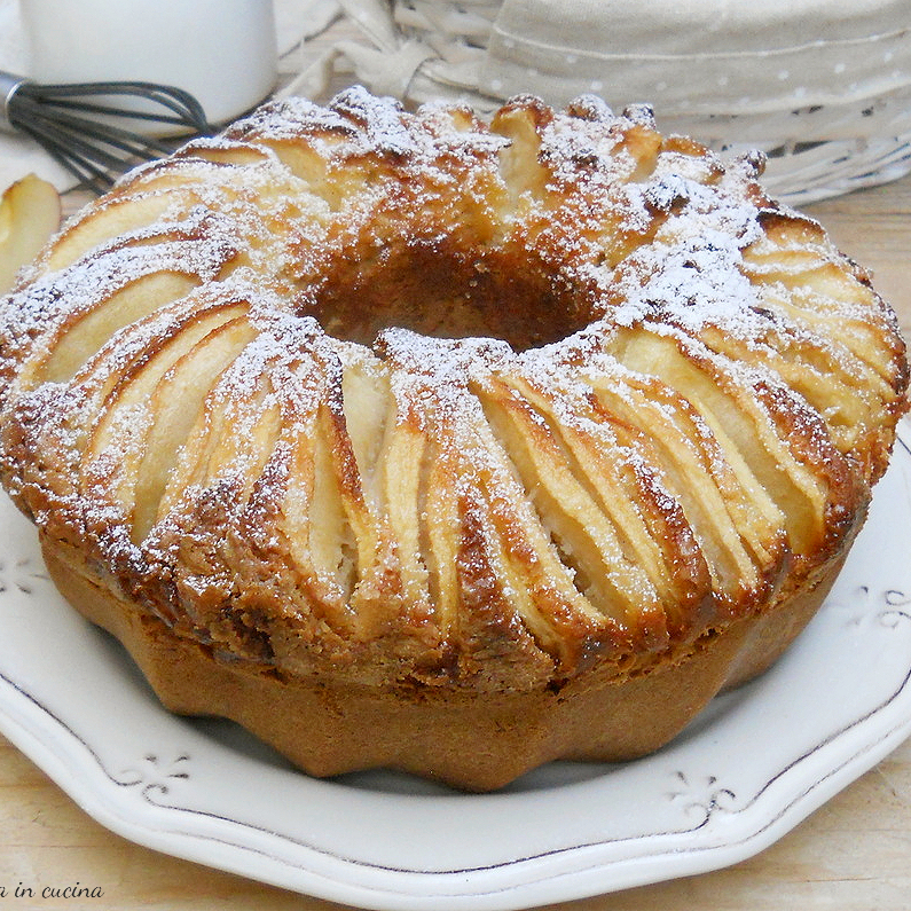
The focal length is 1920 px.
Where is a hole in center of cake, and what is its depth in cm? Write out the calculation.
Position in the image: (454, 297)
Edge pixels: (313, 291), (596, 299)
Span in pixels = sqrt((596 - 313)**2 + (299 - 291)**2) = 283 px
Real span ~ 7.6 cm
Depth = focal length * real span / span in pixels = 1920 * 7.6 / 283 = 51.6 cm
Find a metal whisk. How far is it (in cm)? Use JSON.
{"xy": [53, 109], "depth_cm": 69.3}
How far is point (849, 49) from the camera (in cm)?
62.3
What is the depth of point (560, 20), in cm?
61.7
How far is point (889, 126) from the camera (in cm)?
66.3
